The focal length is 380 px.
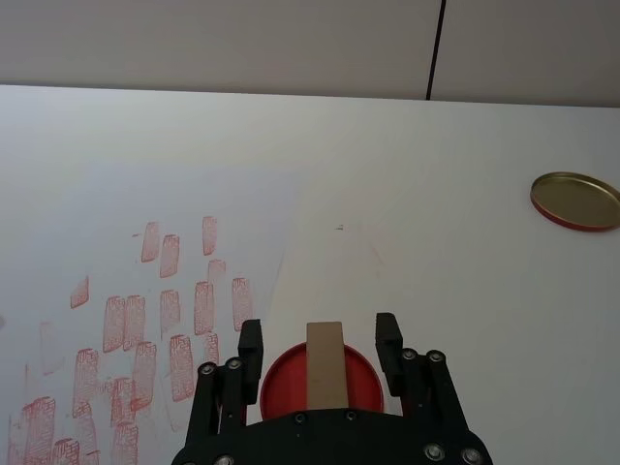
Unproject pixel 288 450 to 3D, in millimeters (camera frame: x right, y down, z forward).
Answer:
(-6, 57, 99)

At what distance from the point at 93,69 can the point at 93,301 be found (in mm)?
379

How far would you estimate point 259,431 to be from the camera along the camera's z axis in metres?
0.106

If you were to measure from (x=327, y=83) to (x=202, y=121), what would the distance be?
0.157m

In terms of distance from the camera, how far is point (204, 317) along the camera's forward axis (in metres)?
0.262

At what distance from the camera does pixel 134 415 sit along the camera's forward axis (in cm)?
21.7

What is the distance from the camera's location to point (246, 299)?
0.271m

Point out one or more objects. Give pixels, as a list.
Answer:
- stamp [325, 363]
- red ink dish [276, 382]

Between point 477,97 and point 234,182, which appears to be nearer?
point 234,182

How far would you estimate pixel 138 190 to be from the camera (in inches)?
13.29

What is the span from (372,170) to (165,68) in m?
0.315

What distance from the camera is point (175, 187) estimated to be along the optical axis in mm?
340

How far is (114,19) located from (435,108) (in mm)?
395

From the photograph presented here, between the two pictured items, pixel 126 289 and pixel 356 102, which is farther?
pixel 356 102

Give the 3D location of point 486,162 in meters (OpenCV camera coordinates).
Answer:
(0.163, -0.066, 0.354)

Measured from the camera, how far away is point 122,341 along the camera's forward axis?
0.249 m

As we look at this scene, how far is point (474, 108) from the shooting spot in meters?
0.422

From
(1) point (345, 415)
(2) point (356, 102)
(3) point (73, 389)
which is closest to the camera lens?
(1) point (345, 415)
